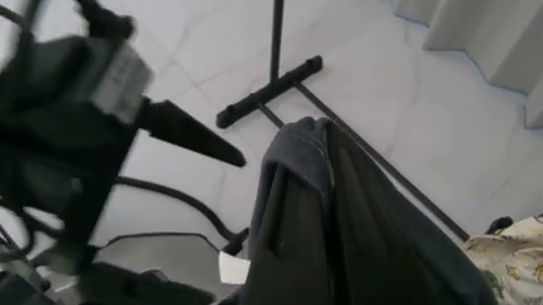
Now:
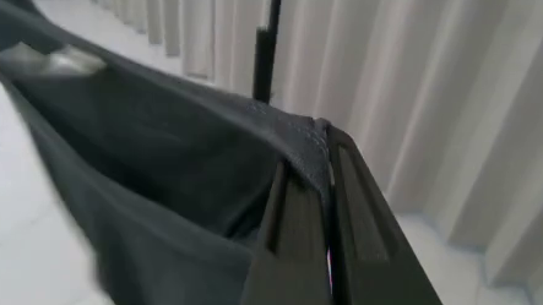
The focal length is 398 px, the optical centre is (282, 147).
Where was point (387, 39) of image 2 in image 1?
out of view
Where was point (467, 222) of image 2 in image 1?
[516, 59]
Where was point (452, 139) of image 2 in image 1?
out of view
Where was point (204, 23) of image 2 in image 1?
out of view
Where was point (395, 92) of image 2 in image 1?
out of view
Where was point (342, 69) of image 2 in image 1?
out of view
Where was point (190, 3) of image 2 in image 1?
out of view
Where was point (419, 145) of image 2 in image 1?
out of view
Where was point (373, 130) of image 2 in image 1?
out of view
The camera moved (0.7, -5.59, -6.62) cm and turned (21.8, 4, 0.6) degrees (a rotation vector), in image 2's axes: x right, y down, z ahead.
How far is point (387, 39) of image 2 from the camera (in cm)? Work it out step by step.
Match in image 1: out of view, so can't triangulate
Estimated depth ≈ 134.2 cm
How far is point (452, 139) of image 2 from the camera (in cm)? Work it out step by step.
Match in image 1: out of view, so can't triangulate
Estimated depth ≈ 130.8 cm
